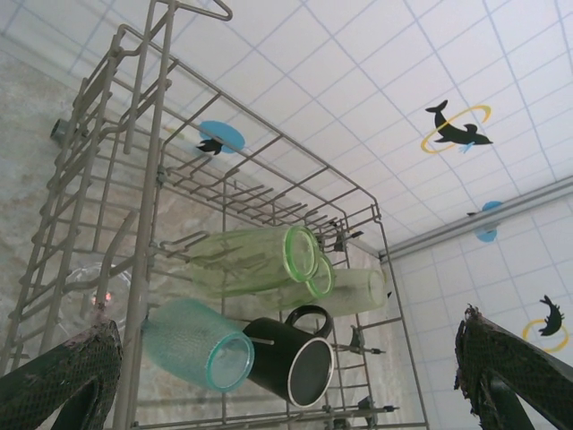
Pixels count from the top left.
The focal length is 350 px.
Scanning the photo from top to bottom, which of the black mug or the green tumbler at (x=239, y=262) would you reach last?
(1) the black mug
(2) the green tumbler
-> 1
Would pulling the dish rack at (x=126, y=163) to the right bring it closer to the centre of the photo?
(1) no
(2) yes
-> 2
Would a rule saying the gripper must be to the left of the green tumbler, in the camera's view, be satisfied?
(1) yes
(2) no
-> 2
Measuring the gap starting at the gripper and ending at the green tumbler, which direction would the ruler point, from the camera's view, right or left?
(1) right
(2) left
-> 2
